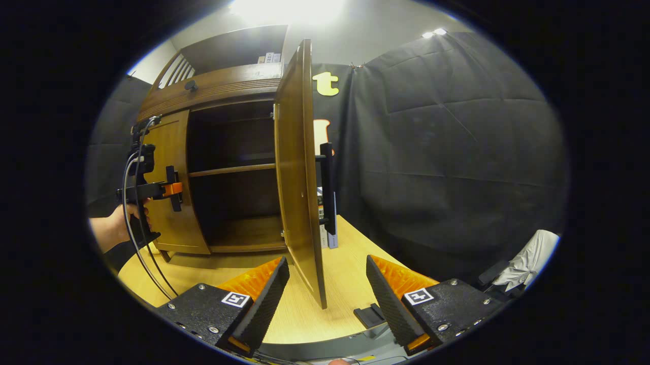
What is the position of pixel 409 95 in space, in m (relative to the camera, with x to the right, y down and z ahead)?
(0.346, -0.430, 0.508)

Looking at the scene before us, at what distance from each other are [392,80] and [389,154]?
41.8 centimetres

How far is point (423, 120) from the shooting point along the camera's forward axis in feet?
1.606

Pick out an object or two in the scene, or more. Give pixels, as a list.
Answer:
- cabinet (223,96)
- pale table (310,314)

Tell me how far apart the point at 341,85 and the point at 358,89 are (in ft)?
0.389

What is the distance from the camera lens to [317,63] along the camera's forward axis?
0.789 metres

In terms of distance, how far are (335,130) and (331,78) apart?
1.374ft

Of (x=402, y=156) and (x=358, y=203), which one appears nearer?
(x=402, y=156)

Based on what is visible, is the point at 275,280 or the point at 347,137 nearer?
the point at 275,280

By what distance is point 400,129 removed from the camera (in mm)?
587

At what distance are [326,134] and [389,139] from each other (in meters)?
0.365

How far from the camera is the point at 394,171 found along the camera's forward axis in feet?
2.103

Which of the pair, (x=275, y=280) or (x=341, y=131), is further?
(x=341, y=131)

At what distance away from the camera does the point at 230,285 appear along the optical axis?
0.251 ft

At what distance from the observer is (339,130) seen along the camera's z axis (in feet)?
2.824

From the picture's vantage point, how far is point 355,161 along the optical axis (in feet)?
2.718

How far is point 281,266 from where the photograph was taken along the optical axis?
4.80 inches

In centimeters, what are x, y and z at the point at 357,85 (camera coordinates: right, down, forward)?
(18.7, -68.6, 78.6)
